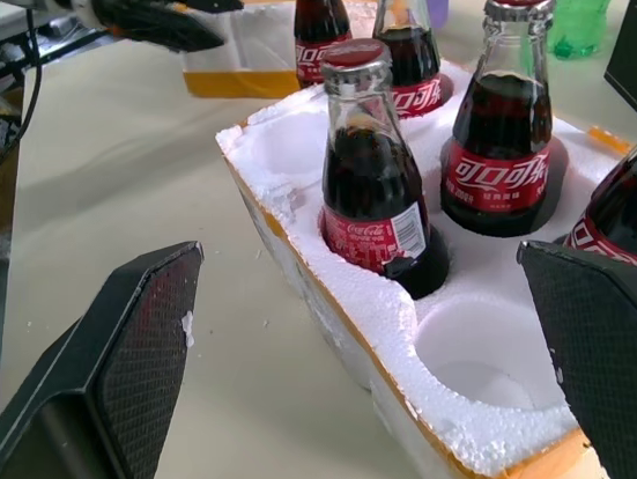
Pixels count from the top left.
How far back from the lens is the spot at pixel 353,337? Use inches. Just the number. -> 8.3
Which is nearest the camera out of the spot at pixel 506,448 and the spot at pixel 297,8? -> spot at pixel 506,448
How far away from the viewer does the spot at pixel 256,59 sit? Use inches. Just the number. -> 19.0
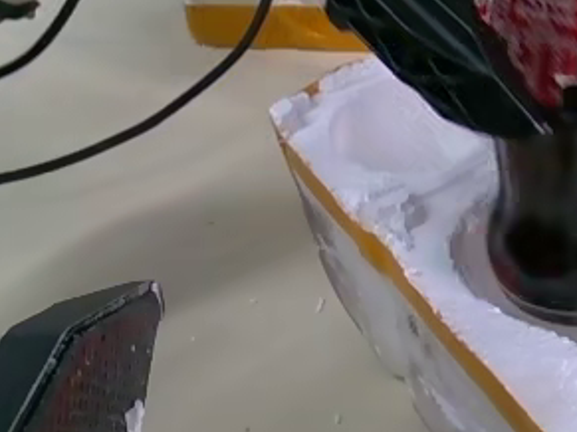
How far back from the lens is the spot at pixel 492,246? Use inches. Just the number. -> 10.3
Which is nearest the camera out of the spot at pixel 316,324 and the spot at pixel 119,363? -> spot at pixel 119,363
How far away from the viewer does the spot at pixel 445,82 sit? Use inches. Just the number. -> 8.3
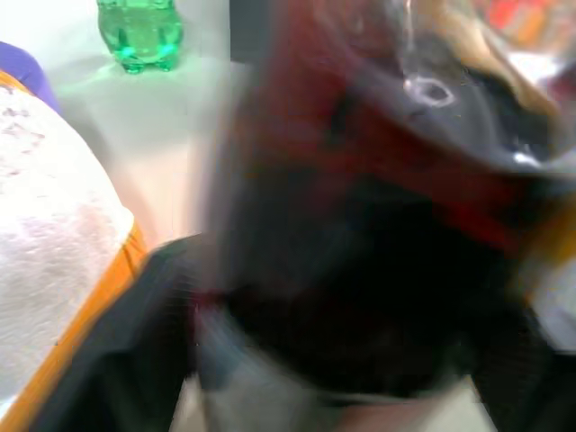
How far back from the lens is the spot at pixel 126,16? Use inches. Just the number. -> 10.4
Which is nearest the camera out of the spot at pixel 45,351 and the spot at pixel 170,97? -> spot at pixel 45,351
How far away from the viewer does the spot at pixel 130,14 sit? Use inches. Just the number. -> 10.4
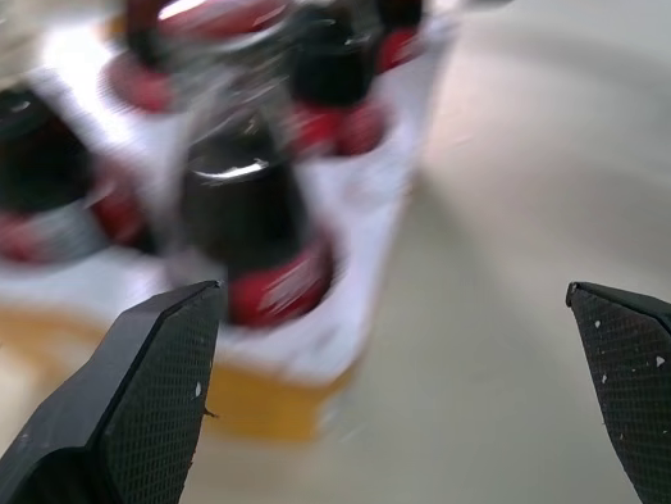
How far back from the lens is the spot at pixel 90,166? Use inches. Just the number. -> 7.1
Which is nearest the camera out of the spot at pixel 141,264 and the spot at pixel 53,399? -> spot at pixel 53,399
How far away from the viewer does the spot at pixel 628,321 sit? Use inches. Just the number. -> 3.2
